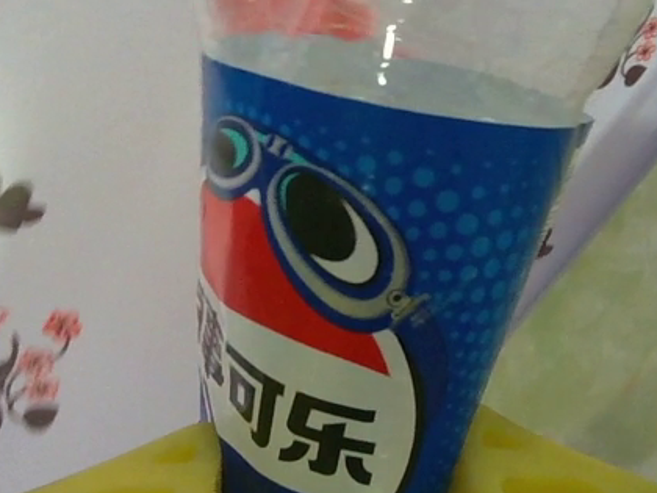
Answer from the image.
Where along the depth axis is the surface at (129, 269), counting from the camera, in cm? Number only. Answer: 35.3
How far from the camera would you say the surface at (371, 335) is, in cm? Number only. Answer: 7.0
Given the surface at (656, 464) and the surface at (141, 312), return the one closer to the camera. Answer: surface at (656, 464)
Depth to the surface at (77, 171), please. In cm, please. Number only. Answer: 31.4
